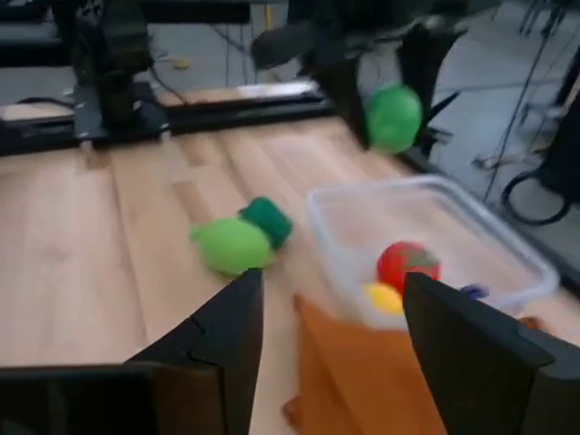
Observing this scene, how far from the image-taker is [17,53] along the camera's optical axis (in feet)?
2.485

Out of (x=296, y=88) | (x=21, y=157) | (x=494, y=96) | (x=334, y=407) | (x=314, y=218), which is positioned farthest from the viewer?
(x=494, y=96)

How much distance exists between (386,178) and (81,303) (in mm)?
396

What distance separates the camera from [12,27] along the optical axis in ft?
2.593

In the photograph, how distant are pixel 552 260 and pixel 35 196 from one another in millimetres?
575

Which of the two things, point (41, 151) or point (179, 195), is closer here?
point (179, 195)

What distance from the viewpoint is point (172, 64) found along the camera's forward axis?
329.2cm

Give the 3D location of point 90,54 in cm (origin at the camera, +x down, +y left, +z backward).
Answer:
(-20.5, 25.3, -49.7)

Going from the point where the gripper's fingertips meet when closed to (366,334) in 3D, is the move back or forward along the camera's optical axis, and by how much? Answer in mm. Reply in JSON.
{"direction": "forward", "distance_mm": 154}

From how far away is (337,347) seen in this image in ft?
0.850

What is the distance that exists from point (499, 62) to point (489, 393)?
15.496ft

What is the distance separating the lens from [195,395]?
0.158 feet

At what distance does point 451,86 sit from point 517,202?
1740 millimetres

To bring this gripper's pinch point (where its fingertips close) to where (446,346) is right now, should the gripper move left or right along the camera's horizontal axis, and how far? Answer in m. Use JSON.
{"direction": "right", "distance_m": 0.022}

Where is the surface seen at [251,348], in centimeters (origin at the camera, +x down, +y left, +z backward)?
(2.8, 0.8, -8.4)

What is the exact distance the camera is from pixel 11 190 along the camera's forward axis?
46.0cm

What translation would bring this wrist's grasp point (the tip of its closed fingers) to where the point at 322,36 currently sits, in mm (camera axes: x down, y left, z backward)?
(-141, -10, -154)

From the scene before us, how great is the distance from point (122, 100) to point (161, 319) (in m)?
0.355

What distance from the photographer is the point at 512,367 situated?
0.063 meters

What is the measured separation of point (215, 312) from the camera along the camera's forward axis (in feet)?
0.253

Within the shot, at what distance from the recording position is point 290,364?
11.97 inches

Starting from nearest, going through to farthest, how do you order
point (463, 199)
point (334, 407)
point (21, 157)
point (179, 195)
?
1. point (334, 407)
2. point (463, 199)
3. point (179, 195)
4. point (21, 157)

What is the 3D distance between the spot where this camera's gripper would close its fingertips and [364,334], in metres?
0.169

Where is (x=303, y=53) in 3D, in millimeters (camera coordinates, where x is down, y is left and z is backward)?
(-106, -9, -255)

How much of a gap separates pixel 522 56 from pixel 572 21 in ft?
1.641

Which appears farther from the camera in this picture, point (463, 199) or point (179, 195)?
point (179, 195)
